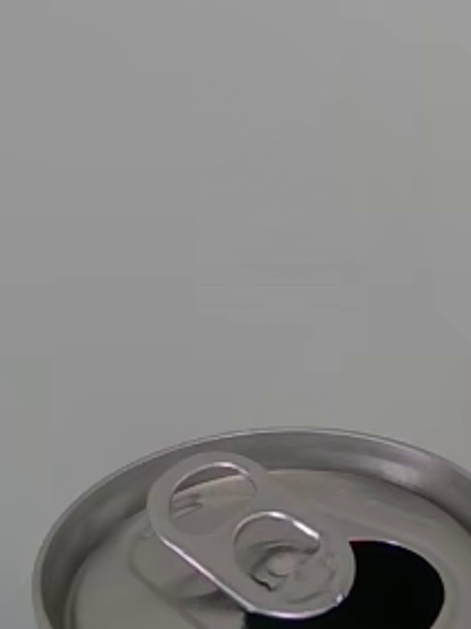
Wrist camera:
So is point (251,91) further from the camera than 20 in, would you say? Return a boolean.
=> False
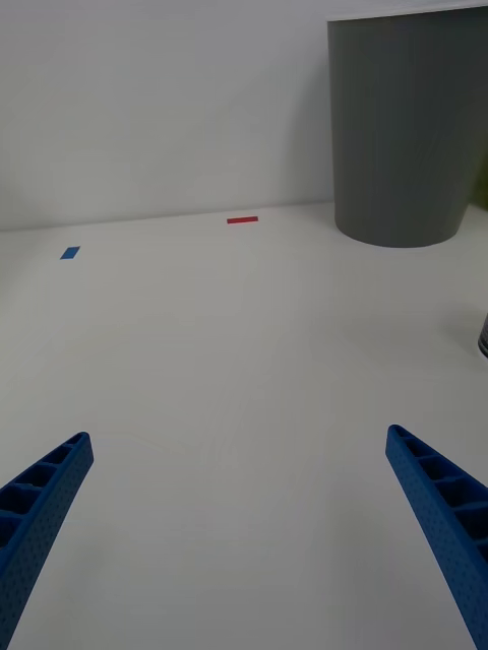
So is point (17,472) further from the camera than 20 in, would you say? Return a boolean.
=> False
